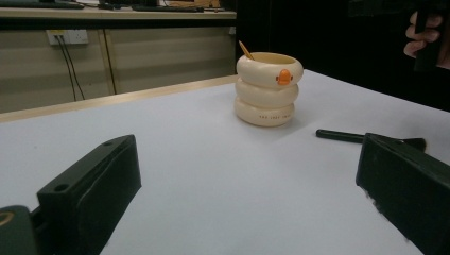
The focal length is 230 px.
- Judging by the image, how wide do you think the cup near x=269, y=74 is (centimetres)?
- About 9.6 cm across.
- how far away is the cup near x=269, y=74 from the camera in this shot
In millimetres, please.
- About 323 mm.
